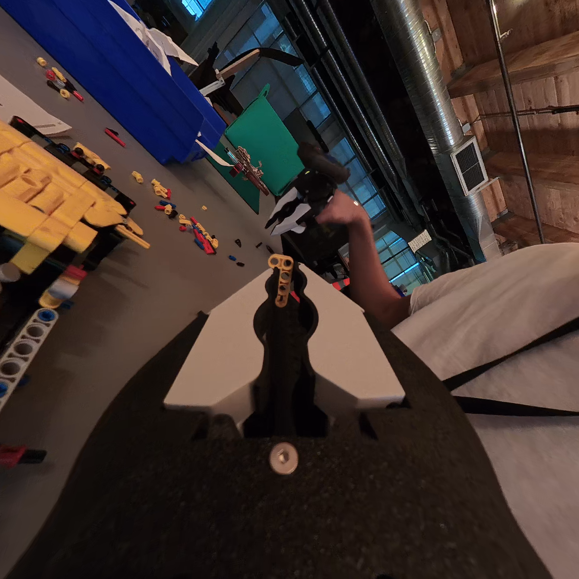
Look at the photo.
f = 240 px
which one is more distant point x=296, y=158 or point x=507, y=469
Point x=296, y=158.
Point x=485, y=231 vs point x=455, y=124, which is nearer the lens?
Point x=455, y=124.
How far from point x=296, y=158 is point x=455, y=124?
3.08 m.
